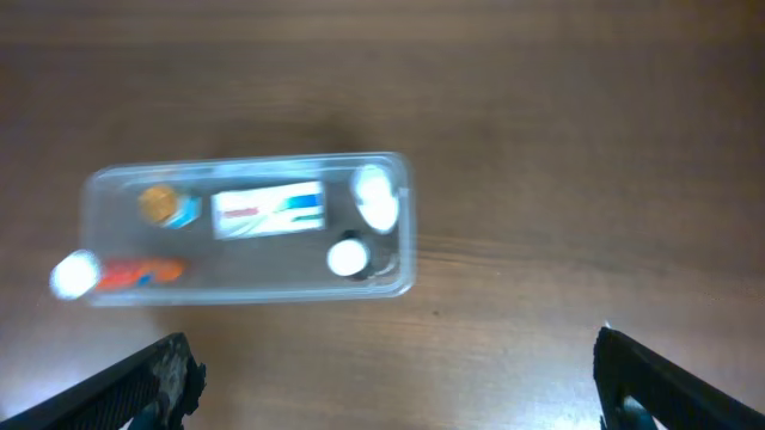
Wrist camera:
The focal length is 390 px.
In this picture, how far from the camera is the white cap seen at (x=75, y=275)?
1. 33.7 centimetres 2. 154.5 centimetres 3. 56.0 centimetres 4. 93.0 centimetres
1.
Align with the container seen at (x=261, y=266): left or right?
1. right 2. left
2.
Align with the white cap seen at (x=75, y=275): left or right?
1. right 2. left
2.
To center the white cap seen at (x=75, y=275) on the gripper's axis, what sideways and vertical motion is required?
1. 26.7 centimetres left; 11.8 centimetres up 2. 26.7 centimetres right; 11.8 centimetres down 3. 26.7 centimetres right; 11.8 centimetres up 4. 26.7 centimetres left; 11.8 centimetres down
4.
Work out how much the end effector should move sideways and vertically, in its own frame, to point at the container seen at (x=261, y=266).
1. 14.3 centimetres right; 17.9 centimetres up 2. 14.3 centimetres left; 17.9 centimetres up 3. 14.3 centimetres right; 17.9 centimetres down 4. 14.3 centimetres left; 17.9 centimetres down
4.
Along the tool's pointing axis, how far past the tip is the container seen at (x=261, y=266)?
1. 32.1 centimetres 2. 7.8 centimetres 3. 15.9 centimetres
1.
